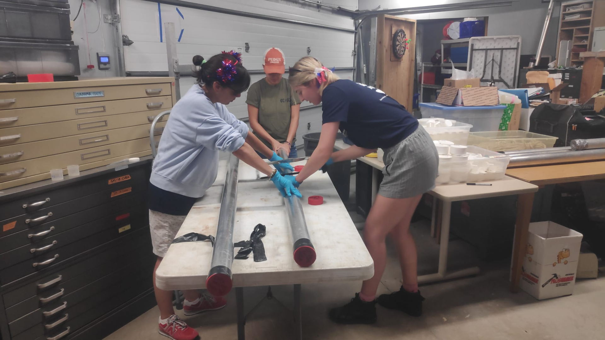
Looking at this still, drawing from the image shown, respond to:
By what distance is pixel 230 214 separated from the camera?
1.42m

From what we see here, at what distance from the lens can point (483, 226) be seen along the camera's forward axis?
2777 millimetres

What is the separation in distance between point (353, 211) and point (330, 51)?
2.97 m

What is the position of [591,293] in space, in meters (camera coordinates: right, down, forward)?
(1.80, 0.77, 2.35)

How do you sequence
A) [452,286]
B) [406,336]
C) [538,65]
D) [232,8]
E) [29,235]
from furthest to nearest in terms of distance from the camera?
[538,65] > [232,8] > [452,286] > [406,336] > [29,235]

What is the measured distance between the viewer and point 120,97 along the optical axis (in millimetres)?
2012

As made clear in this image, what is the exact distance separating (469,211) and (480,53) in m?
4.87

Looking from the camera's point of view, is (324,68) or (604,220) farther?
(604,220)

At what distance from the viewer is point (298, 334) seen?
153cm

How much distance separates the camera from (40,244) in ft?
5.55

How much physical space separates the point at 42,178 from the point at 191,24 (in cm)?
217

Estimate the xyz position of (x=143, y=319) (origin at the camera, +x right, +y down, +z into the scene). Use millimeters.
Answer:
(-919, 864, 2186)

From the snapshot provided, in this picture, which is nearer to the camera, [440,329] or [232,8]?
[440,329]

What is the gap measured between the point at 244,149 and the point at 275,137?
1.30 meters

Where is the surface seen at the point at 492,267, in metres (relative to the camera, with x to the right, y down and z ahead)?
(1.36, 0.70, 2.69)

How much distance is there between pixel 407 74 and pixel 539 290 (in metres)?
4.90

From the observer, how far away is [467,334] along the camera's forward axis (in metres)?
2.00

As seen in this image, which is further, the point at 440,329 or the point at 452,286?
the point at 452,286

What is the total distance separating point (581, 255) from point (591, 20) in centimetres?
552

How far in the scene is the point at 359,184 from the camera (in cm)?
357

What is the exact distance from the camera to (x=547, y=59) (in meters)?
6.54

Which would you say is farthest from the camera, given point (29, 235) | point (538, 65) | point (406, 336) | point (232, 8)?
point (538, 65)

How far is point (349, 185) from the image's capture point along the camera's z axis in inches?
153
